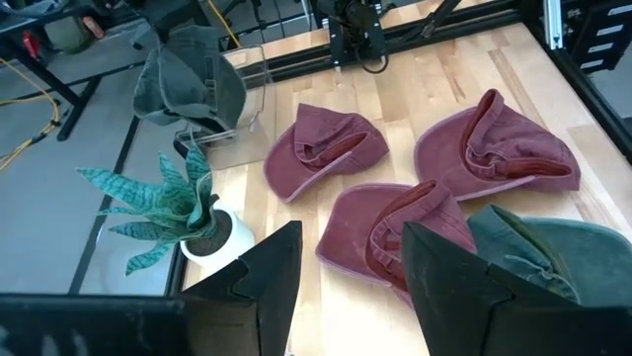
Q: Distance of pixel [475, 112] relative to pixel [315, 111], in inches? Digits only.
A: 11.2
Q: Distance of pixel [334, 130] relative to pixel [201, 159], in inches? Digits only.
A: 10.4
Q: Distance of pixel [12, 261] relative to pixel [262, 50], in inches? Digits only.
A: 84.2
